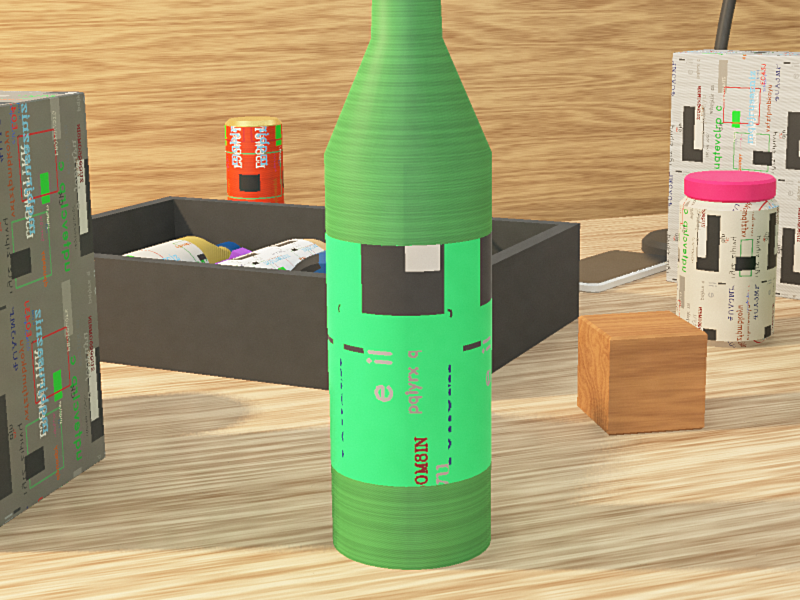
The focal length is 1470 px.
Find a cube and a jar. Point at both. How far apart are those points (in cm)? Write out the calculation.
Cube: at (641, 372), depth ≈ 85.2 cm
Jar: at (728, 256), depth ≈ 103.5 cm
Difference in the image plane ≈ 11.7 cm
Depth difference = 103.5 − 85.2 = 18.3 cm
Straight-line distance = √(difference in the image plane² + depth difference²) = √(11.7² + 18.3²) = 21.7 cm
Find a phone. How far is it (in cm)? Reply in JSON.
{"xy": [617, 269], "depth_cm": 129.3}
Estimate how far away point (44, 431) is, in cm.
76.2
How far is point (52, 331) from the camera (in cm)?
76.5
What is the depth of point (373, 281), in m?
0.643
